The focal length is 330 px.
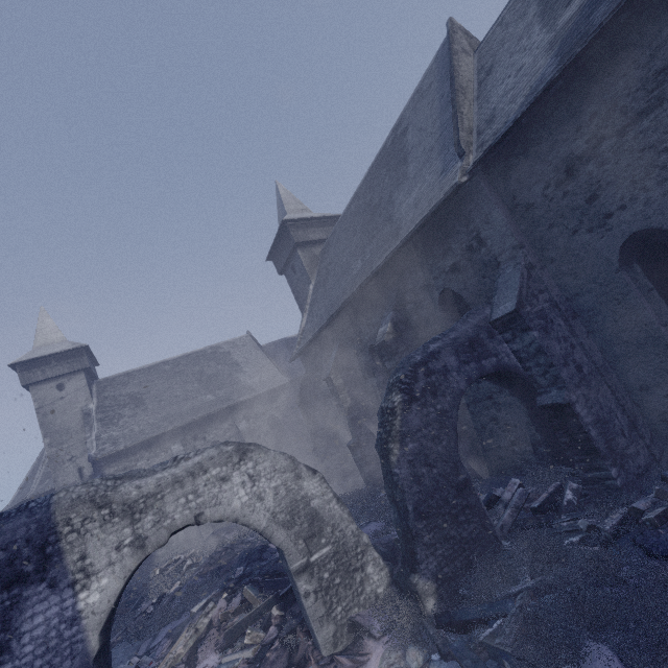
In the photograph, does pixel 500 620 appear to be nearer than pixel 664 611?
No

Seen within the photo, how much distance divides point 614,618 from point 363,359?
10.3 metres

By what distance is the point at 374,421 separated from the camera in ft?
45.9

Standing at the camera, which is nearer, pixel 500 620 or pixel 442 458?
pixel 500 620

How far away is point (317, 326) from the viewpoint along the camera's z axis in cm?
1628

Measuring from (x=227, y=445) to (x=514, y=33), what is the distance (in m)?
12.0

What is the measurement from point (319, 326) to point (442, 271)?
281 inches

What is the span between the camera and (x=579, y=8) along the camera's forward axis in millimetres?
6211

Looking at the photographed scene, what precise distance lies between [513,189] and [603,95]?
2020mm

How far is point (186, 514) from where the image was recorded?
5.62 metres

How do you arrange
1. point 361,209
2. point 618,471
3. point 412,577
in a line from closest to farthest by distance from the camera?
1. point 412,577
2. point 618,471
3. point 361,209

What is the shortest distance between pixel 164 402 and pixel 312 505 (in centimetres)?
2130

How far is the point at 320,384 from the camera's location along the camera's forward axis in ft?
58.2

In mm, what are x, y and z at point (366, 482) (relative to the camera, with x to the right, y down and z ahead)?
(1309, 5921, 13297)

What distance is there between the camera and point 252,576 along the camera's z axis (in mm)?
9117

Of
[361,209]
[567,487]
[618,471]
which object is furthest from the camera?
[361,209]

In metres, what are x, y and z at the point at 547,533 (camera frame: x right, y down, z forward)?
(3.52, 3.30, 5.51)

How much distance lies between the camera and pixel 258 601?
7.92 meters

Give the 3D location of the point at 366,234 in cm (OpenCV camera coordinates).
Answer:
(132, -401, 1345)

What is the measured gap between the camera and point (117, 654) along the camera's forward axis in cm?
980

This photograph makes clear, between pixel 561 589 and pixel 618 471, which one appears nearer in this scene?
pixel 561 589

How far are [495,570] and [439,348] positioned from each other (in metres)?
3.93

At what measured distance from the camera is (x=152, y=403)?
23.8m
